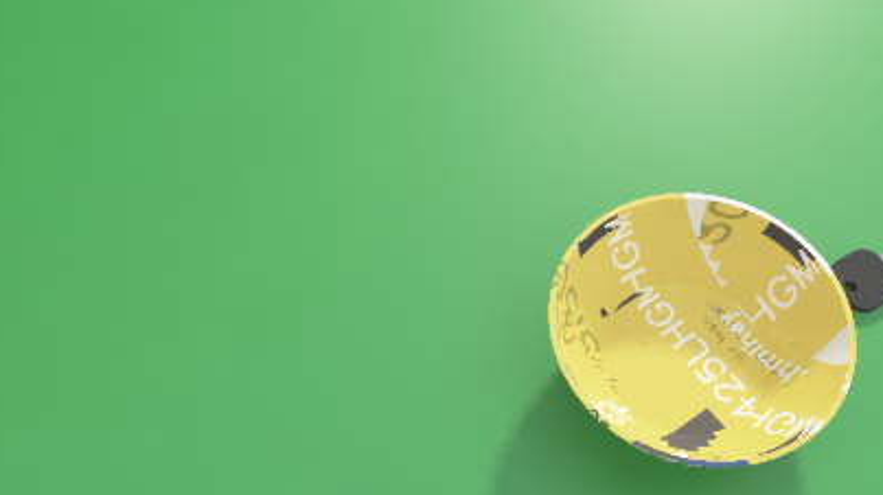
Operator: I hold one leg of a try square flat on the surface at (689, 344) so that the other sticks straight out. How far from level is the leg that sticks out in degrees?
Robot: 90 deg.
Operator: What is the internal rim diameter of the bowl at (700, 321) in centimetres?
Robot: 8.7 cm.
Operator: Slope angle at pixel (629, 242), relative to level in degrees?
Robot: 56 deg.
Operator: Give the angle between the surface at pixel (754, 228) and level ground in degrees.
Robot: 65 deg.
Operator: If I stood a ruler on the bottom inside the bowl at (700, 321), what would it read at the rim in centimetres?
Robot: 2.5 cm.
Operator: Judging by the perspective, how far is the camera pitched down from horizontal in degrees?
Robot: 60 deg.
